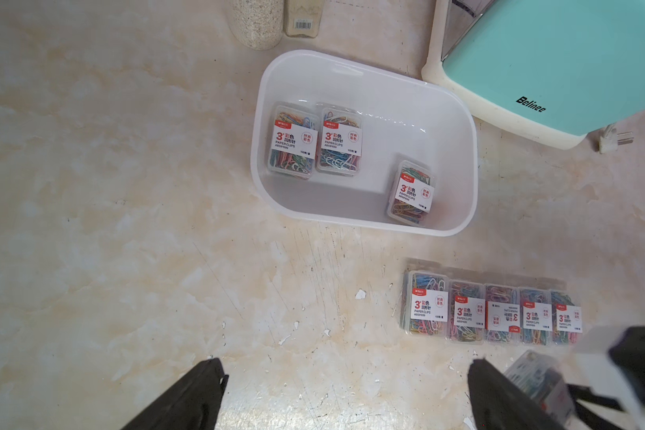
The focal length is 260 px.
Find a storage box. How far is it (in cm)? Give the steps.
Location: (472, 164)
Edges: (253, 128), (477, 158)
Apparent size = √((477 − 253)² + (158 − 128)²) = 226 px
Actual size ≈ 24.4 cm
Distance = focal length × actual size / apparent size = 260 × 24.4 / 226 = 28.1 cm
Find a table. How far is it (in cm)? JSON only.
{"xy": [122, 204], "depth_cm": 26.5}
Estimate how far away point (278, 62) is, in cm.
25.7
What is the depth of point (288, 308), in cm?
29.0
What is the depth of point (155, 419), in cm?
6.8
